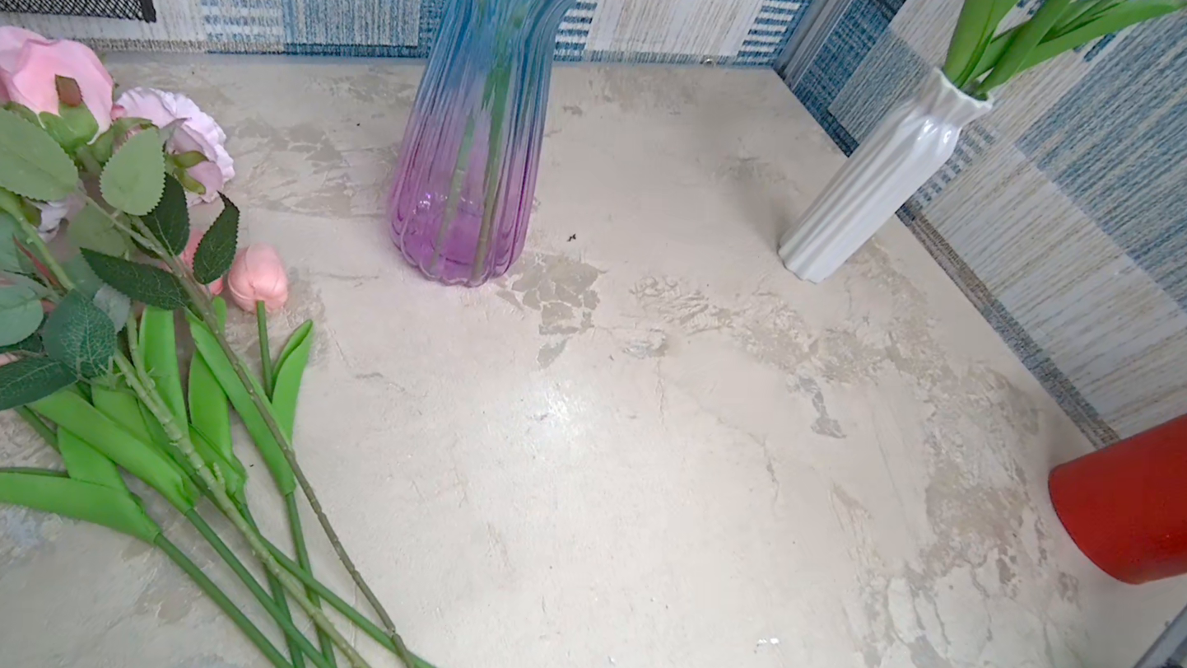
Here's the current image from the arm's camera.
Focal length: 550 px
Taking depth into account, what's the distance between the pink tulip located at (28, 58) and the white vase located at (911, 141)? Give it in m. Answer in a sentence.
The segment joining the pink tulip located at (28, 58) and the white vase located at (911, 141) has a length of 0.572 m.
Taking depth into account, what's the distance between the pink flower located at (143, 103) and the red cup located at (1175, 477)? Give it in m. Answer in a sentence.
The segment joining the pink flower located at (143, 103) and the red cup located at (1175, 477) has a length of 0.770 m.
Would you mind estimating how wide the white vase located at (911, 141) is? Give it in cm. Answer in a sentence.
To grasp the white vase located at (911, 141), the gripper must open about 5.7 cm.
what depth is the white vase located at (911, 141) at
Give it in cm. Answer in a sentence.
The camera sees the white vase located at (911, 141) at a depth of 43.3 cm.
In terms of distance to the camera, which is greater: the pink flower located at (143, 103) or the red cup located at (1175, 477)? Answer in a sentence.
Comparing the pink flower located at (143, 103) with the red cup located at (1175, 477), the object at greater depth is the red cup.
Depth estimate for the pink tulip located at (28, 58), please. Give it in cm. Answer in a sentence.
From the lens, the pink tulip located at (28, 58) is about 27.7 cm away.
